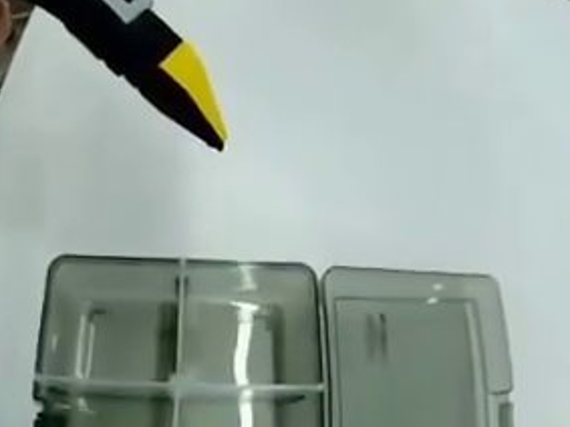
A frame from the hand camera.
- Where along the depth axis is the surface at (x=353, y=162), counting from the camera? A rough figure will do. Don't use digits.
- two hundred eighty-three millimetres
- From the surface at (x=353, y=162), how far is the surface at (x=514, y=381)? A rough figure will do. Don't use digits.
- one hundred eighty millimetres
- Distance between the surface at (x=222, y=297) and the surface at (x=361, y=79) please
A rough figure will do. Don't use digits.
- two hundred thirteen millimetres
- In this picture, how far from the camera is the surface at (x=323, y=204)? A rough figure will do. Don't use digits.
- two hundred sixty millimetres
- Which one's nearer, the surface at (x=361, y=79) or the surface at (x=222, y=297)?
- the surface at (x=222, y=297)
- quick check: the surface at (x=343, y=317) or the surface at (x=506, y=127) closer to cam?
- the surface at (x=343, y=317)
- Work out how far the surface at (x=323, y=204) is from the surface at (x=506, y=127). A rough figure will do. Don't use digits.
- two hundred twenty-three millimetres
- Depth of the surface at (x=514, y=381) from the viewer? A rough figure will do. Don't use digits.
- two hundred thirty-five millimetres
